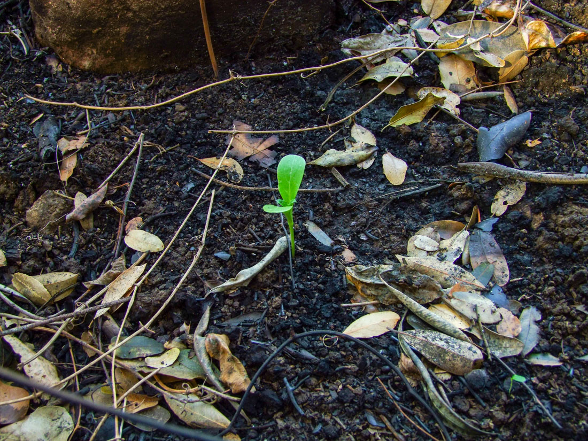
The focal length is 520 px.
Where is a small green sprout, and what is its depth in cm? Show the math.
Pixel: (288, 188)
Edges: (292, 154), (293, 257)
Size in pixels = √((293 − 292)² + (257 − 154)²) = 103 px
True size ≈ 5.9 cm
Distance = focal length × true size ÷ size in pixels = 520 × 5.9 ÷ 103 = 29.8 cm
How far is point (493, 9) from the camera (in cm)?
41.2
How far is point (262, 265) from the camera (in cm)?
31.5
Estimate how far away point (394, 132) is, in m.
0.382
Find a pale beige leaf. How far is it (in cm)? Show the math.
Pixel: (441, 271)
Edges: (396, 256), (483, 285)
Size in pixels = √((483 − 396)² + (285 − 256)²) = 92 px
True size ≈ 5.6 cm
Distance = focal length × true size ÷ size in pixels = 520 × 5.6 ÷ 92 = 31.7 cm
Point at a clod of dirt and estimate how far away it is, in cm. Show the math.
Pixel: (48, 212)
Edges: (29, 227), (64, 198)
Size in pixels = √((64 − 29)² + (227 − 198)²) = 45 px
True size ≈ 3.1 cm
Distance = focal length × true size ÷ size in pixels = 520 × 3.1 ÷ 45 = 35.8 cm
